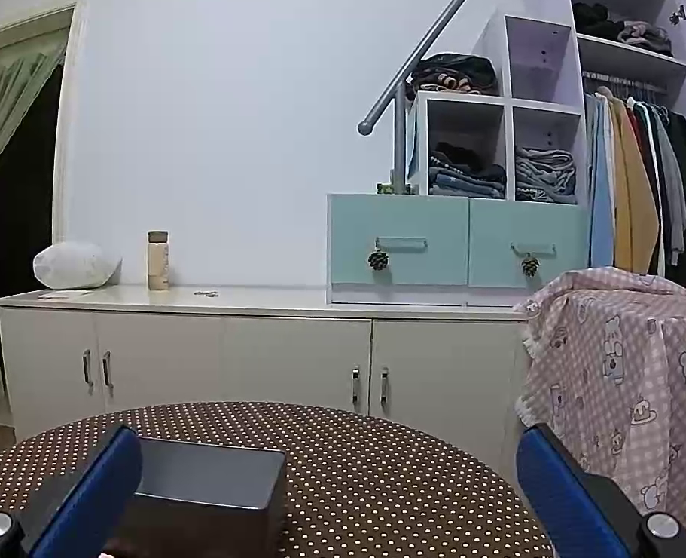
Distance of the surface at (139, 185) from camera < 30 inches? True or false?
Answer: False
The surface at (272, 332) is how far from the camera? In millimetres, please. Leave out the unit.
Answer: 1147
